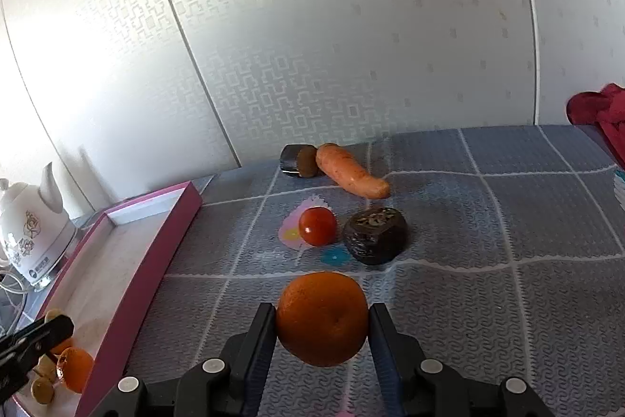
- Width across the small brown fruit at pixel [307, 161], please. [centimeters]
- That'd be about 4 cm.
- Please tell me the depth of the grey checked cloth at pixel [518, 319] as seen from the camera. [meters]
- The depth is 0.13 m.
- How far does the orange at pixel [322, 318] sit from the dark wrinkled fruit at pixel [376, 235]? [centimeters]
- Straight line: 9 cm.
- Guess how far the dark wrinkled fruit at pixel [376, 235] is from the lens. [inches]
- The camera is 7 in from the dark wrinkled fruit at pixel [376, 235].
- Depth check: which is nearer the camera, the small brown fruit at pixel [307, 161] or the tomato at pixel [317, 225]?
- The tomato is closer.
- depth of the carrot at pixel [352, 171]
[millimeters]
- The camera is 243 mm from the carrot at pixel [352, 171].
